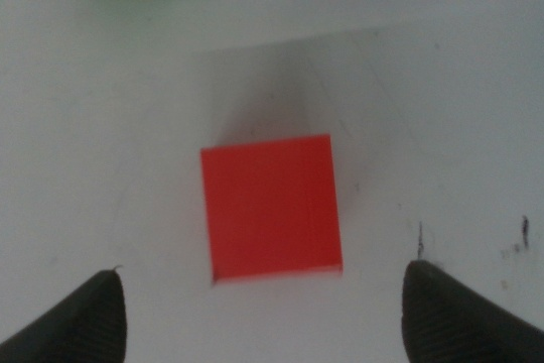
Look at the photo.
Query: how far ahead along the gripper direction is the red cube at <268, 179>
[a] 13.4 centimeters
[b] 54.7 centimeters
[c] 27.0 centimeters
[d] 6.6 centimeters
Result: d
